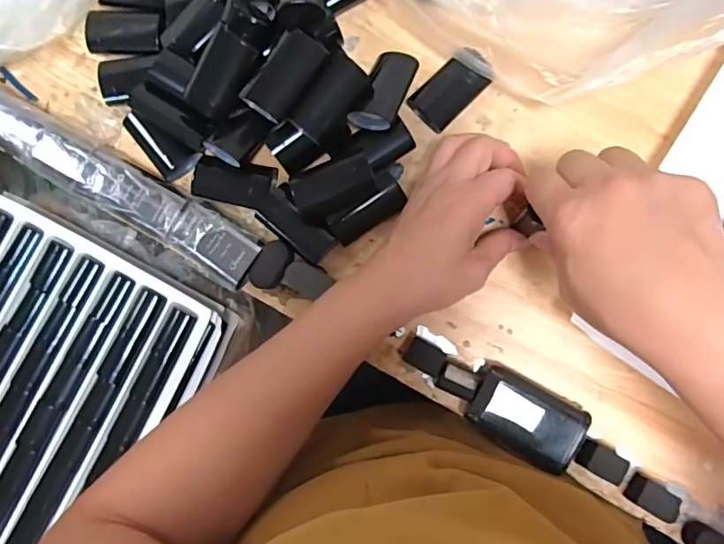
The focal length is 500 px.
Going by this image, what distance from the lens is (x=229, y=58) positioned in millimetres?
336

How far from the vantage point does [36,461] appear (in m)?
0.601

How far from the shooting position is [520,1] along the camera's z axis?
1.116 feet

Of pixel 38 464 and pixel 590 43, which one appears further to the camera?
pixel 38 464

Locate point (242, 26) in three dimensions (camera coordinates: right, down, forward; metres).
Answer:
(-0.081, -0.167, 0.338)

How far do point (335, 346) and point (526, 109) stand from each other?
0.739ft

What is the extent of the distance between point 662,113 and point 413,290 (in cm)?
23.0

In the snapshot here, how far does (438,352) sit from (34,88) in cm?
38.4

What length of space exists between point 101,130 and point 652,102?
1.363 feet

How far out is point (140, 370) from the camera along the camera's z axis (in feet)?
1.980

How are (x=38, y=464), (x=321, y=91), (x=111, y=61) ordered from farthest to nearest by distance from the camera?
(x=38, y=464), (x=111, y=61), (x=321, y=91)

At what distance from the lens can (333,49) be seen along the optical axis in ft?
1.117

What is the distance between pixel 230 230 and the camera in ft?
1.182

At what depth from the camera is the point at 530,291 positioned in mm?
361

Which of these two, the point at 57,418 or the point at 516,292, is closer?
the point at 516,292

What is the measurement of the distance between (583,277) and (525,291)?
0.112 metres

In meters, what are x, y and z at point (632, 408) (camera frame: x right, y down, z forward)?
(0.191, 0.096, 0.351)

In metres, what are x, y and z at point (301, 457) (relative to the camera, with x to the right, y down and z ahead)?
(-0.042, 0.130, 0.347)

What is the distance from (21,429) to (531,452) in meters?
0.595

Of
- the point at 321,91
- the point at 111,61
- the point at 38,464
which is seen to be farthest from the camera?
the point at 38,464

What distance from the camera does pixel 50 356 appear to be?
0.611 metres

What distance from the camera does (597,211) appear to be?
244 mm
